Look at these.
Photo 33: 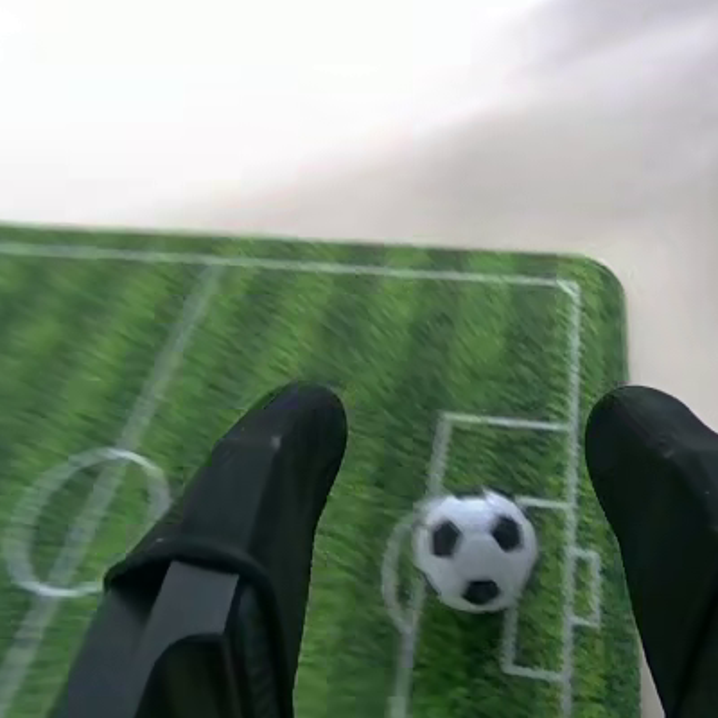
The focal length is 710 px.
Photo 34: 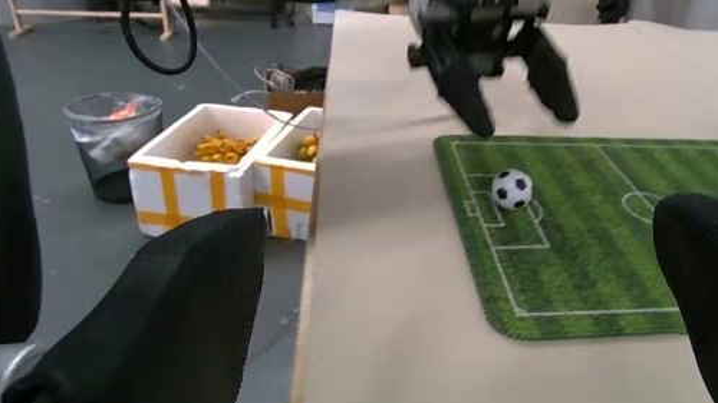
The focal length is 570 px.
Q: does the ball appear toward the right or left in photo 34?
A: right
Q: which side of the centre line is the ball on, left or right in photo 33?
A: right
